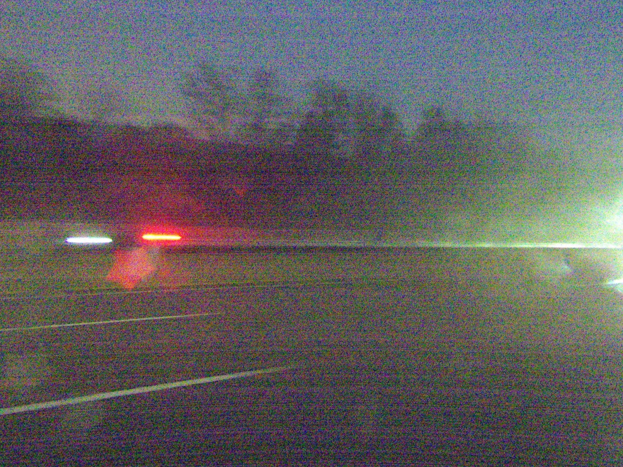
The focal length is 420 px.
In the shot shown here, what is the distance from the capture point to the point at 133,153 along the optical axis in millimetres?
43210

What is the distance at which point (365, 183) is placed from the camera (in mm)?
48671

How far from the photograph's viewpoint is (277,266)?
14411mm

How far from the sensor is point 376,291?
1106 centimetres

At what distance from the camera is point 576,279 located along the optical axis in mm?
14046

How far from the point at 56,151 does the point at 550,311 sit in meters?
41.7

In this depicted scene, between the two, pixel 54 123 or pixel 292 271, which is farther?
pixel 54 123

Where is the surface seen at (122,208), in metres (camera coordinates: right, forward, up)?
(-16.14, 36.88, 2.10)

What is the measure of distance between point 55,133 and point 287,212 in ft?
77.9

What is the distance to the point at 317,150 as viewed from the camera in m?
51.5

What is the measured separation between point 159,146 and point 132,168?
16.7 ft

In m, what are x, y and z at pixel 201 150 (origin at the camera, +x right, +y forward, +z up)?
(-12.28, 47.71, 8.98)

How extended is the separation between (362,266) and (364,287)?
392 centimetres

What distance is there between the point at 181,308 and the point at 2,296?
5.01 meters

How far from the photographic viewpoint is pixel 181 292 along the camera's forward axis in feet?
35.0

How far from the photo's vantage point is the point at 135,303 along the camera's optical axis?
29.7 ft

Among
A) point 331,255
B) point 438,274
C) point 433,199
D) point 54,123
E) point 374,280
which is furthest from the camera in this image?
point 433,199

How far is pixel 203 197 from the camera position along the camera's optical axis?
4046 centimetres

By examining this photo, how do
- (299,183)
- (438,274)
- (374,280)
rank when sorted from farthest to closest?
(299,183)
(438,274)
(374,280)

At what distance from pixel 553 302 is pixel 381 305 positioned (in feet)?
13.8

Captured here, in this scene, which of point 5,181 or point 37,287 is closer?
point 37,287

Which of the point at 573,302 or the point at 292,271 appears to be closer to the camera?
the point at 573,302

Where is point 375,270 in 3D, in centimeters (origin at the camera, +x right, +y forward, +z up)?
(251, 1610, -137)
